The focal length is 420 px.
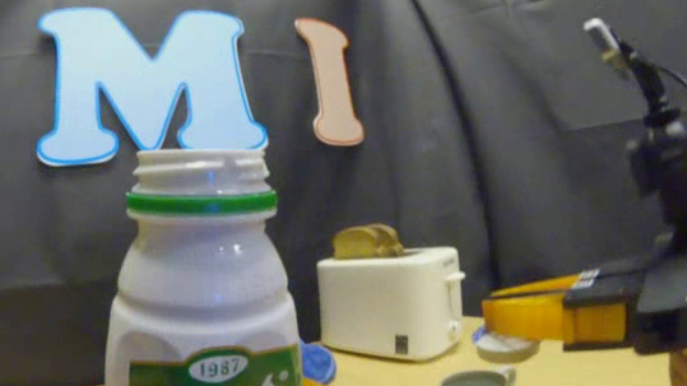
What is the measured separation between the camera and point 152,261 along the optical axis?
0.281 feet

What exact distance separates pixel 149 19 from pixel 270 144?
34.0cm

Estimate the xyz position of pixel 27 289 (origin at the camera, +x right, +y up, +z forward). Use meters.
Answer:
(-0.419, -0.154, 0.416)

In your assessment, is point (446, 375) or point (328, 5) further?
point (328, 5)

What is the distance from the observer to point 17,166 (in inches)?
17.05

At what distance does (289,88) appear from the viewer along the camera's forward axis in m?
0.77

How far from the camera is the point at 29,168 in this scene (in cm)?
44.5

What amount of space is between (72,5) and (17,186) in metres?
0.38

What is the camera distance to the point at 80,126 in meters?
0.50

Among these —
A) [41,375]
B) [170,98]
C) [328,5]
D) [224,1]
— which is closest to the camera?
[41,375]

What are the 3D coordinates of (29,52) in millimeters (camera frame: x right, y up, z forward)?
(-464, 268, 464)

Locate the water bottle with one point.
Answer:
[203,380]

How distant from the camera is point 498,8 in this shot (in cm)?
89.8

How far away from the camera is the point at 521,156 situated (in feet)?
2.87

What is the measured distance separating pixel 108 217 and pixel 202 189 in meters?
0.52

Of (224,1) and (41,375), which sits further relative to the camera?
(224,1)

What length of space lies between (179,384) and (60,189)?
532 millimetres

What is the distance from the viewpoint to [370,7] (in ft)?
3.34

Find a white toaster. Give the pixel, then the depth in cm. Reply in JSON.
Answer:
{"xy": [391, 301], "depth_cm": 58.0}
